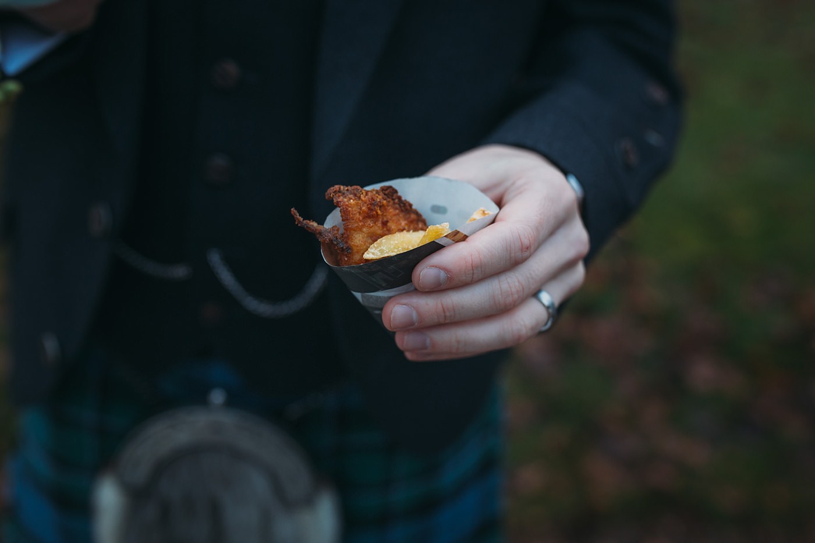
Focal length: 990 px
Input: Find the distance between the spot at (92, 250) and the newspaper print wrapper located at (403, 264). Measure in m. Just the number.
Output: 0.30
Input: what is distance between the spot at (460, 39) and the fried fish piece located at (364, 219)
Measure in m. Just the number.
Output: 0.18
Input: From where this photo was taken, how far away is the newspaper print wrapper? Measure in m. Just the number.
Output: 0.48
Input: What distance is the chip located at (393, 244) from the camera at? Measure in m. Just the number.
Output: 0.48
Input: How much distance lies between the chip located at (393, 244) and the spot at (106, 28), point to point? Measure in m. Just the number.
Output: 0.28
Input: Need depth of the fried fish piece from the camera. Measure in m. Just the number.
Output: 0.50
